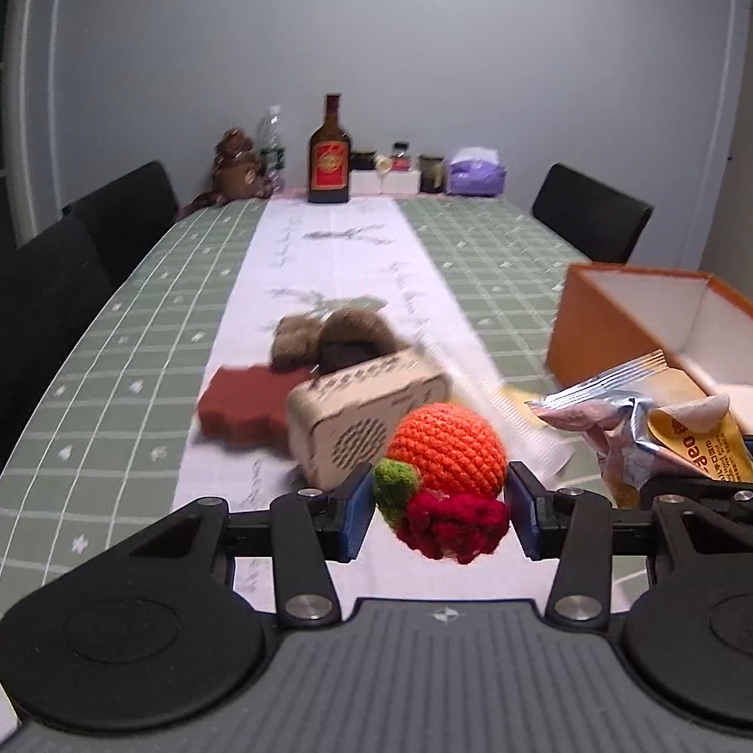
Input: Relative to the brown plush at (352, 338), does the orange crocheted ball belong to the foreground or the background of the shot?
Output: the foreground
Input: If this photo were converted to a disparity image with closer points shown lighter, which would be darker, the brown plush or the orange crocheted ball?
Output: the brown plush
